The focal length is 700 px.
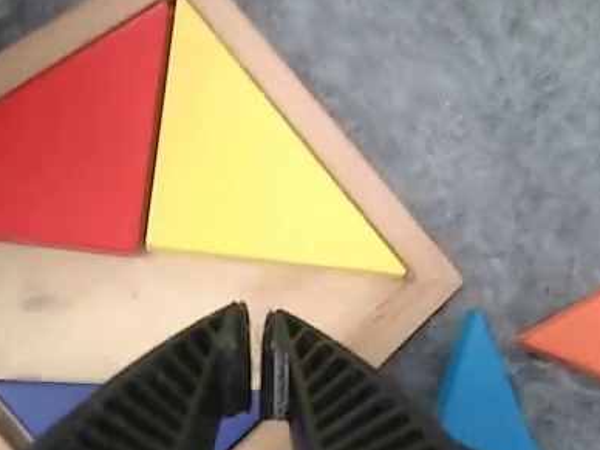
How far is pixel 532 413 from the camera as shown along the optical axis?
0.642 ft

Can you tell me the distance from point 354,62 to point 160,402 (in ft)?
0.442

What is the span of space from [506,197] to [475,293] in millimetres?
32

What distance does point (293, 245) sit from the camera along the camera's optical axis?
0.179 metres

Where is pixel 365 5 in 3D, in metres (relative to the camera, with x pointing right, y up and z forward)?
(0.020, 0.067, 0.213)

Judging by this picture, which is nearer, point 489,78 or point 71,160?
point 71,160

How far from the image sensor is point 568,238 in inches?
8.36

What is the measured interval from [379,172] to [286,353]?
0.309 feet

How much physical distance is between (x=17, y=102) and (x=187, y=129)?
0.135ft

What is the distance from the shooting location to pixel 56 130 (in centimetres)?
17.1

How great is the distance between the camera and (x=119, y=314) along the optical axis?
17.3cm

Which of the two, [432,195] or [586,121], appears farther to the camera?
[586,121]

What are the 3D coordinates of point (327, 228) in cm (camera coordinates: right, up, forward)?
(0.7, -0.1, 18.3)

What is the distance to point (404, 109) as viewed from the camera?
208mm

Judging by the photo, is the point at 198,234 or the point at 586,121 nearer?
the point at 198,234

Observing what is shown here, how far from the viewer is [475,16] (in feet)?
0.729

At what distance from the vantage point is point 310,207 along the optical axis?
0.599 feet

